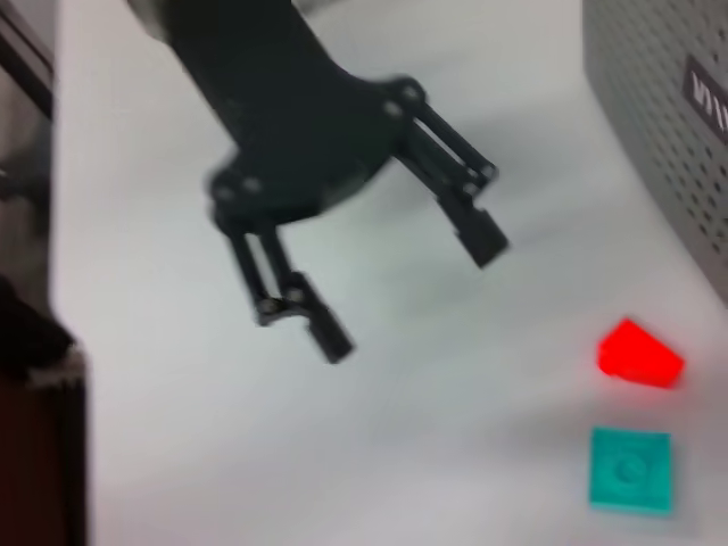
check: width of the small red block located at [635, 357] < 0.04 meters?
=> yes
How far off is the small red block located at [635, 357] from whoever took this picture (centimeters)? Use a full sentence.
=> The distance between the lens and the small red block located at [635, 357] is 29.7 centimeters.
